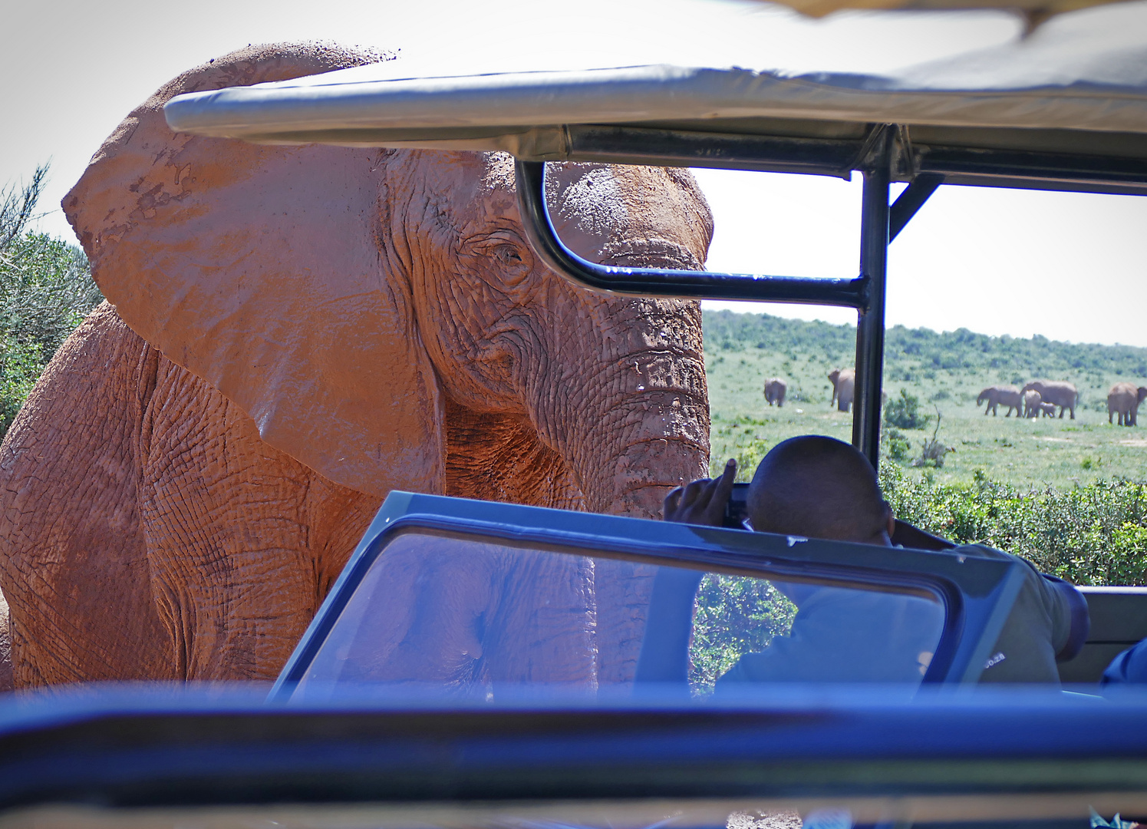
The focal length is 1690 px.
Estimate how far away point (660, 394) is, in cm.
351.9
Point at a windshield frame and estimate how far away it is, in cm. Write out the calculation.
Location: (694, 549)
Endpoints: (356, 549), (1015, 589)
Span in the image = √((1015 - 356)² + (589 - 549)²) = 660 px
Real span ≈ 74.5 cm
Distance = focal length · real span / span in the image = 1690 · 74.5 / 660 = 190.8 cm
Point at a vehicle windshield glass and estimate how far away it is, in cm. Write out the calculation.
Location: (607, 622)
Endpoints: (341, 618), (942, 632)
Span in the image = √((942 - 341)² + (632 - 618)²) = 601 px
Real span ≈ 73.6 cm
Distance = focal length · real span / span in the image = 1690 · 73.6 / 601 = 207.0 cm
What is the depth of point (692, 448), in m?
3.448
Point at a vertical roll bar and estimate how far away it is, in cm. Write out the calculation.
Location: (875, 300)
Endpoints: (873, 467), (884, 127)
Span in the image = √((884 - 873)² + (467 - 127)²) = 340 px
Real span ≈ 47.1 cm
Distance = focal length · real span / span in the image = 1690 · 47.1 / 340 = 234.1 cm
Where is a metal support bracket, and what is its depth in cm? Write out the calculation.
Location: (766, 287)
Endpoints: (529, 239), (883, 287)
Span in the image = √((883 - 529)² + (287 - 239)²) = 357 px
Real span ≈ 50.1 cm
Distance = focal length · real span / span in the image = 1690 · 50.1 / 357 = 237.2 cm
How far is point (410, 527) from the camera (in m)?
2.122
